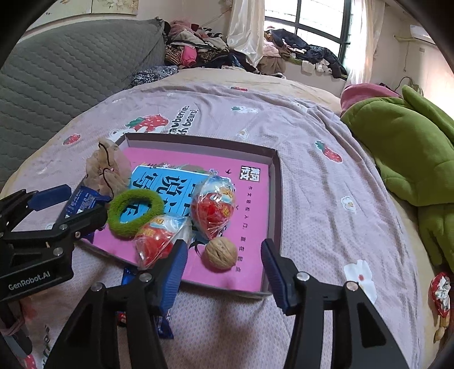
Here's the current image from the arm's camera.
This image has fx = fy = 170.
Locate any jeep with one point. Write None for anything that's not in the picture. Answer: None
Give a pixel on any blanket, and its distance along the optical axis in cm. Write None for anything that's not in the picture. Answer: x=326, y=184, 27 cm
